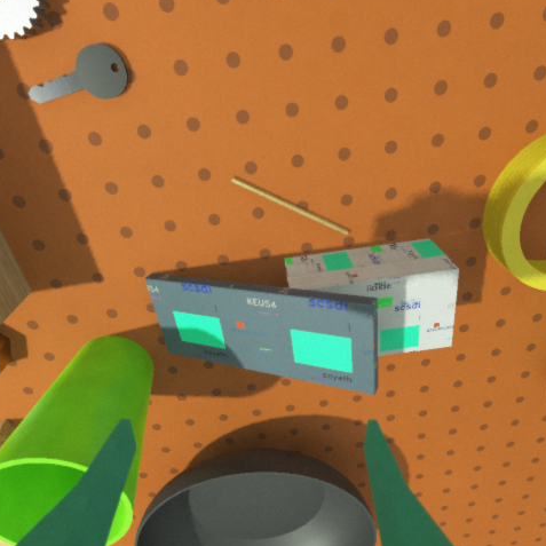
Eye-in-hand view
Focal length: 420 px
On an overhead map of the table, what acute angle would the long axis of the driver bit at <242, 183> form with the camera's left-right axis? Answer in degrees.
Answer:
25 deg
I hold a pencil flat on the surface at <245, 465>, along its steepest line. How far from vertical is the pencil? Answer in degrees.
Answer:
7 deg
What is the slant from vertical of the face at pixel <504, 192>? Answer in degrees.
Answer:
0 deg
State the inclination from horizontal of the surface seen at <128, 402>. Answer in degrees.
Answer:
84 deg
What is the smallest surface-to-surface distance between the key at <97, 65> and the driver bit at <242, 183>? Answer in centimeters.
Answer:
7 centimeters
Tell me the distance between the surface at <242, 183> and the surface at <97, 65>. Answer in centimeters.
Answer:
9 centimeters
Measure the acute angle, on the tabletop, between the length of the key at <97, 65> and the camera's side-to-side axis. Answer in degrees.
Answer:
7 deg
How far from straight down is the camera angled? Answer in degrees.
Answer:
26 deg
